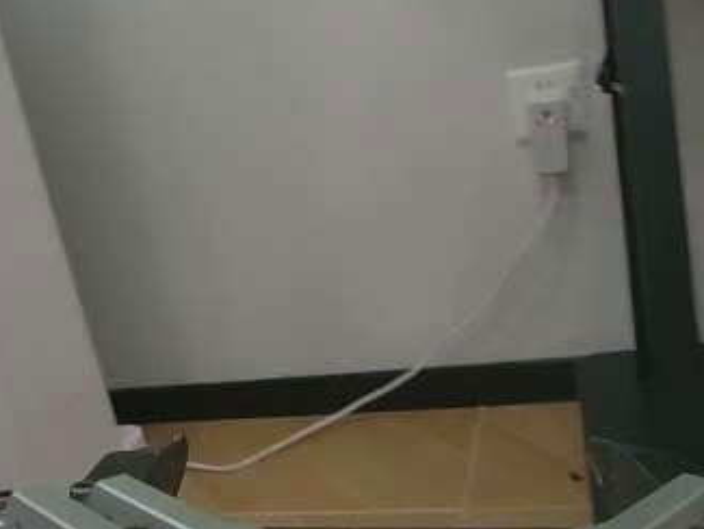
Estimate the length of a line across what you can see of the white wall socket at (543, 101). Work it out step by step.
Actual size ≈ 9.0 cm
Edges: (509, 107), (589, 95)
Apparent size = √((589 − 509)² + (107 − 95)²) = 81 px
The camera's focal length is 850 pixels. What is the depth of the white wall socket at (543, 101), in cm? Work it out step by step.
Distance from the camera = focal length × actual size / apparent size = 850 × 9.0 / 81 = 94.4 cm
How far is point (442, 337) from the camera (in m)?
1.122
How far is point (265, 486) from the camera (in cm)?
105.2
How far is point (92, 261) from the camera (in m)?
1.211
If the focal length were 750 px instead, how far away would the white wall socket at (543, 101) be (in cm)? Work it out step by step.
Distance from the camera = focal length × actual size / apparent size = 750 × 9.0 / 81 = 83.3 cm
